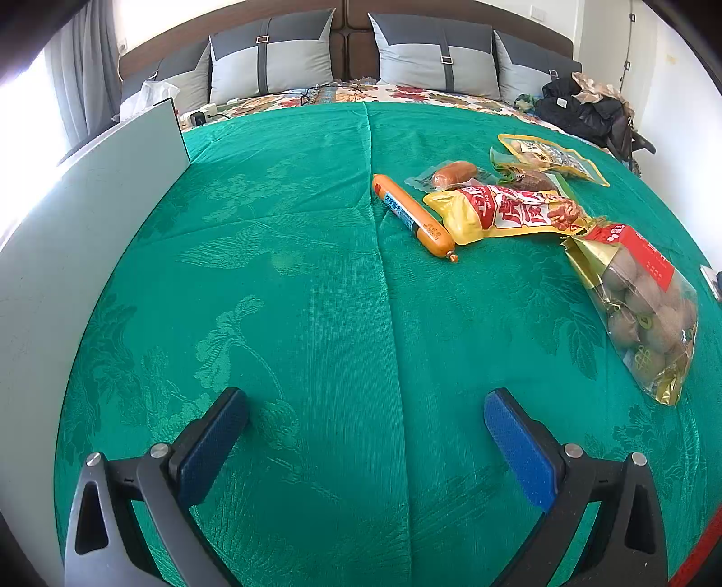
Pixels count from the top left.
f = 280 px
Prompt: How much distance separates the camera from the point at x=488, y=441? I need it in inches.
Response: 4.0 in.

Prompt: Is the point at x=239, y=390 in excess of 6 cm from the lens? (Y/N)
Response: Y.

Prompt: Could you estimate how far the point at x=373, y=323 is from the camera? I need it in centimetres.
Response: 13.7 cm.

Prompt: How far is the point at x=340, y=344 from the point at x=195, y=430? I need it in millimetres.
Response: 76 mm.

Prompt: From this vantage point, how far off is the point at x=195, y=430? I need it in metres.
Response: 0.074 m.

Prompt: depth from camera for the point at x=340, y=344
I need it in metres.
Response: 0.130 m.

